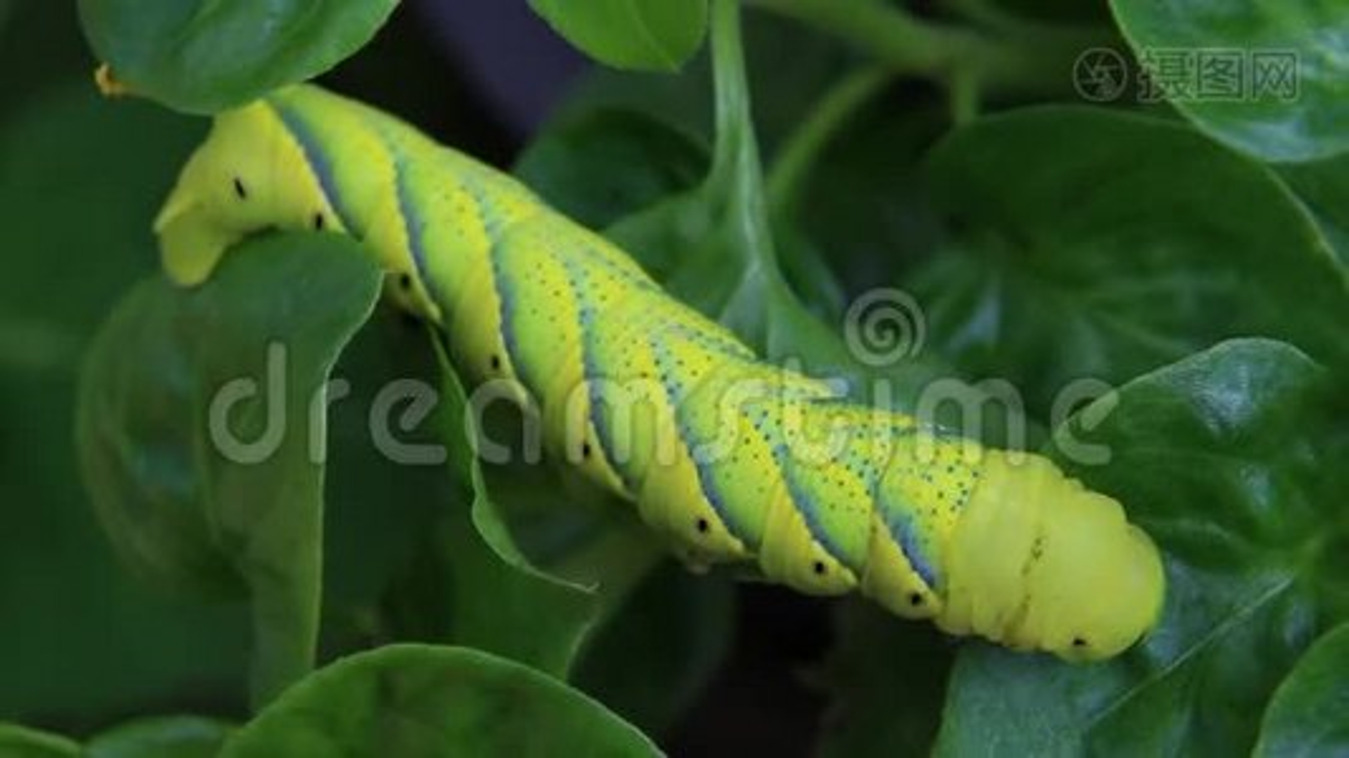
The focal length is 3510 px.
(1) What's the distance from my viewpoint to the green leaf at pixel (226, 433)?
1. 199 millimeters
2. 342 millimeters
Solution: 2
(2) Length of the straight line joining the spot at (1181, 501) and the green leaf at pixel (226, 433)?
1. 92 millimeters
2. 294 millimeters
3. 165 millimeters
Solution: 1
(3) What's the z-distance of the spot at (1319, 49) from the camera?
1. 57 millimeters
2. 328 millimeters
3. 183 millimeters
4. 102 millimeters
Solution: 2
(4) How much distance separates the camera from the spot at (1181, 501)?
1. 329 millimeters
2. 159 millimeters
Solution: 1
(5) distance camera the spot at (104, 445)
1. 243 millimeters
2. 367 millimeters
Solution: 2
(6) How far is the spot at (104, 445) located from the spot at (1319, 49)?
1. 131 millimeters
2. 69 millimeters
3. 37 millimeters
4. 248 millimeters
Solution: 1
